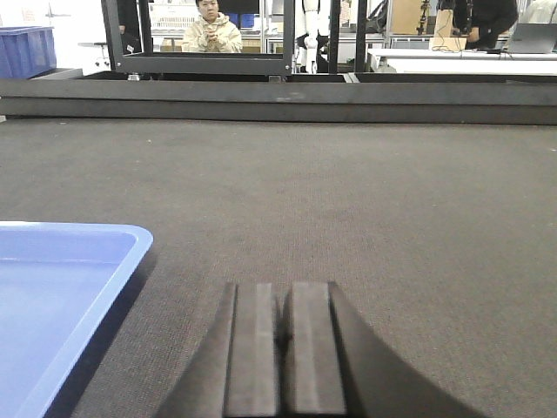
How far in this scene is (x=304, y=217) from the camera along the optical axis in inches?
19.76

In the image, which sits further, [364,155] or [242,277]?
[364,155]

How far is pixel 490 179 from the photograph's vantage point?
0.613 m

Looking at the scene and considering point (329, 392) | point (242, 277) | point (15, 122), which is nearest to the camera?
point (329, 392)

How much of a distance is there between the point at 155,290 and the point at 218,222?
13.5 cm

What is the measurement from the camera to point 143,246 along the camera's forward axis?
0.389m

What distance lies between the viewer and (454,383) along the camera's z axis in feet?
0.916

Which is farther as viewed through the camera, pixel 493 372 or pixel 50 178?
pixel 50 178

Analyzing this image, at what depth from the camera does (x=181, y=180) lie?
608mm

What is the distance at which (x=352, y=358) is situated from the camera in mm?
80

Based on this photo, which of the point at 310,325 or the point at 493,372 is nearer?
the point at 310,325

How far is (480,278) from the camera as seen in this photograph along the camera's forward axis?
0.388 m

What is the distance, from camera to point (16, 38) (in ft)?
4.210

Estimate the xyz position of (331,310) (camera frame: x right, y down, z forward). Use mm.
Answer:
(13, 27, 99)

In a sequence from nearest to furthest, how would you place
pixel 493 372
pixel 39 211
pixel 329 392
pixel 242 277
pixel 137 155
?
pixel 329 392
pixel 493 372
pixel 242 277
pixel 39 211
pixel 137 155

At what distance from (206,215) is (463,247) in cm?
28.8

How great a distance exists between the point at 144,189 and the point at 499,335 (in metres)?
0.451

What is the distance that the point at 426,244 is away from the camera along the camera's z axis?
0.444 m

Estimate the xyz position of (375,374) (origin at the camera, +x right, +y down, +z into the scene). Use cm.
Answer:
(1.7, 3.2, 7.4)

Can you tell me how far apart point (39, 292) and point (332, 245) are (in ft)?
0.907

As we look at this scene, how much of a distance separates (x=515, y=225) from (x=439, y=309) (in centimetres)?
20.2

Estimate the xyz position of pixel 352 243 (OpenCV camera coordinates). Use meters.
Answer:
(0.080, 0.052, 0.445)

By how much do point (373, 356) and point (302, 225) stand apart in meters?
0.403
